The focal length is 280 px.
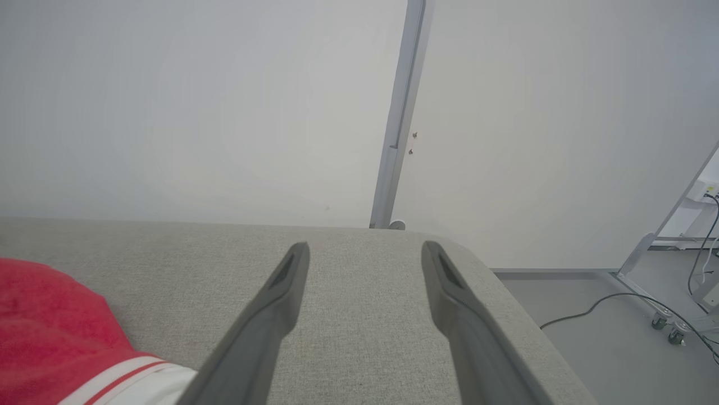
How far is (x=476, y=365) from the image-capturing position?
0.062 m

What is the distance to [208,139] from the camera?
1.660ft

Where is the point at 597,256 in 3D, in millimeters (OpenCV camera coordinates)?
(839, 192, 956)

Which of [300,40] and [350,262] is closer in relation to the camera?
[350,262]

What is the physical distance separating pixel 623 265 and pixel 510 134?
807 mm

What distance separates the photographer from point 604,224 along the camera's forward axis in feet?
2.902

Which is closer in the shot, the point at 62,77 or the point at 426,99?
the point at 62,77

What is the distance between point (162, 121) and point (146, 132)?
1.35 inches

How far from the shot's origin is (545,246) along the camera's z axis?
0.882 metres

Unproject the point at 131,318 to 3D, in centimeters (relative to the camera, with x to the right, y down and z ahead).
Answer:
(-20.2, 10.3, 24.2)

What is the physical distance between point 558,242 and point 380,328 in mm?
867

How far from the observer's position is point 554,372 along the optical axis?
0.899 feet

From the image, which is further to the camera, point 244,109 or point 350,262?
point 244,109

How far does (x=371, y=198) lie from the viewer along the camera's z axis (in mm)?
636

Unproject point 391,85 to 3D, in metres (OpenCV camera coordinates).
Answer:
(0.063, -0.222, 0.529)

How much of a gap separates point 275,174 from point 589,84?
0.763 m

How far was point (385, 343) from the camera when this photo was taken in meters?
0.265

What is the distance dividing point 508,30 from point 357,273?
580mm

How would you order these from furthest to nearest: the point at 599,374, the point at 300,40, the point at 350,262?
the point at 599,374 → the point at 300,40 → the point at 350,262

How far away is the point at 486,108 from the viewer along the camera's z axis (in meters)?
0.634

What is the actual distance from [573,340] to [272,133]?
97.6 cm

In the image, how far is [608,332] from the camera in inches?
32.11

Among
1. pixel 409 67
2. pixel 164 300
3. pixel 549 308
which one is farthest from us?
pixel 549 308
